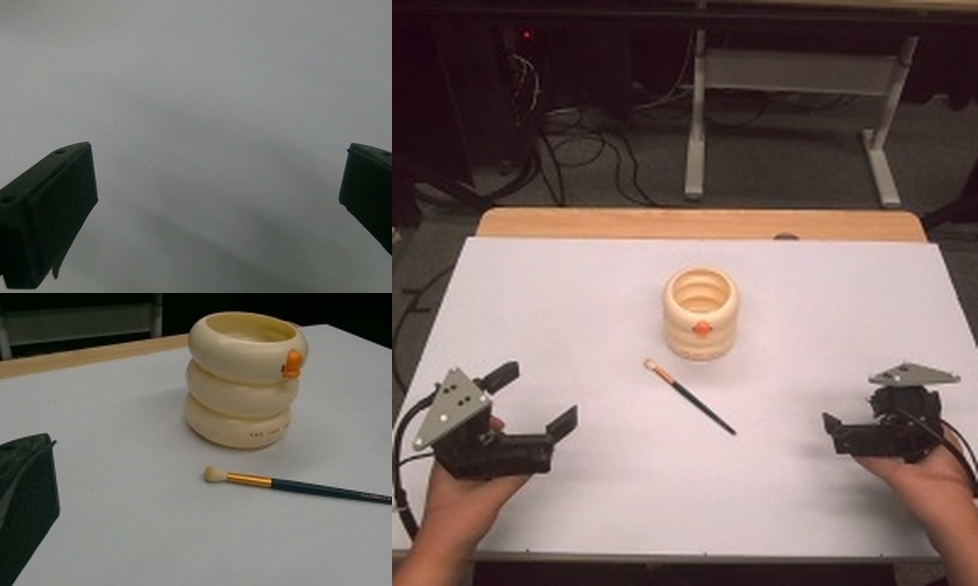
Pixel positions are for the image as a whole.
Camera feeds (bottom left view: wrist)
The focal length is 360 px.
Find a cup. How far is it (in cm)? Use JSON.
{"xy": [247, 381], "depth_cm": 28.4}
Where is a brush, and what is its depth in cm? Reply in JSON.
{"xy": [305, 485], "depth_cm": 28.5}
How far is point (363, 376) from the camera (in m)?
0.496
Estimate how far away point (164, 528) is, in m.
0.244
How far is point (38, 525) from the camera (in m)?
0.082
